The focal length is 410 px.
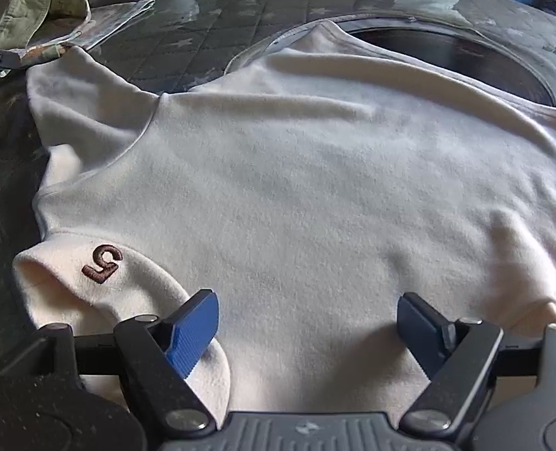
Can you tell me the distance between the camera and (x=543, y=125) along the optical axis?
24.9 centimetres

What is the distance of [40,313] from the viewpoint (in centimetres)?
16.4

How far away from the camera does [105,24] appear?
46.4cm

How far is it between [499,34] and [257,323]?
415mm

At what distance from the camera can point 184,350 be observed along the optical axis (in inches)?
4.05

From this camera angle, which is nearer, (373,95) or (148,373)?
(148,373)

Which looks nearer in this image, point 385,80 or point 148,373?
point 148,373

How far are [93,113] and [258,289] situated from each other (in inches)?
8.37

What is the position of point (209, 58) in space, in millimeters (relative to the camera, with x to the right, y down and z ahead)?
(-66, -154, 353)

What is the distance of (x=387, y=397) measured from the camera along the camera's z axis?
142 millimetres

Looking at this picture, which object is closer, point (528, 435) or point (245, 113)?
point (528, 435)

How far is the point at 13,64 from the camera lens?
332 mm

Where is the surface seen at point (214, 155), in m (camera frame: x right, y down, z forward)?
(-0.038, -0.042, 0.242)

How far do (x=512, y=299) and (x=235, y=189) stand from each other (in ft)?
0.499

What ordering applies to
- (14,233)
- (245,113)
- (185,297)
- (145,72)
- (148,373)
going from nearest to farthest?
(148,373), (185,297), (14,233), (245,113), (145,72)

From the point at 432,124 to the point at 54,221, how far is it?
0.249 metres

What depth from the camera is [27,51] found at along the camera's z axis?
1.254ft

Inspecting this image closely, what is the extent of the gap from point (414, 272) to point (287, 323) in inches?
2.44

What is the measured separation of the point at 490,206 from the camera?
0.202 metres

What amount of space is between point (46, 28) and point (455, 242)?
0.561 metres

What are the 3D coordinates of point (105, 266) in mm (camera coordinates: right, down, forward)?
(-82, 20, 182)

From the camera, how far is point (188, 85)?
319 mm

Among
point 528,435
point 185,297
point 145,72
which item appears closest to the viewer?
point 528,435
